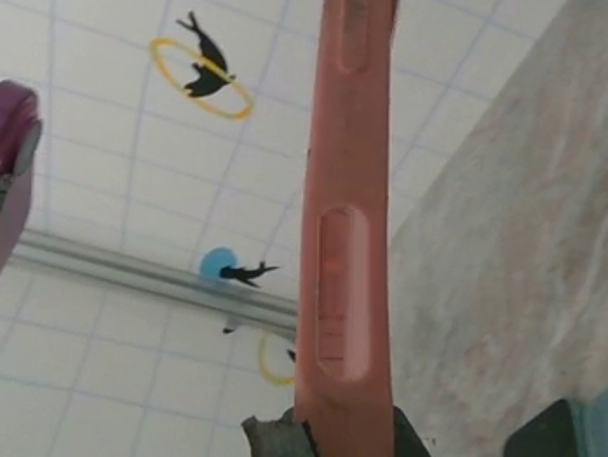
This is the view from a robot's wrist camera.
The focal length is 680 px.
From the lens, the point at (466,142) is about 595 millimetres away.
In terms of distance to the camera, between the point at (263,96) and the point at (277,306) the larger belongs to the point at (277,306).
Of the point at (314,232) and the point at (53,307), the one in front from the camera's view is the point at (314,232).
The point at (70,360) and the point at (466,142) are 507 millimetres apart.
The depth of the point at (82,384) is 783 millimetres.
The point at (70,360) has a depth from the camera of 793 millimetres.
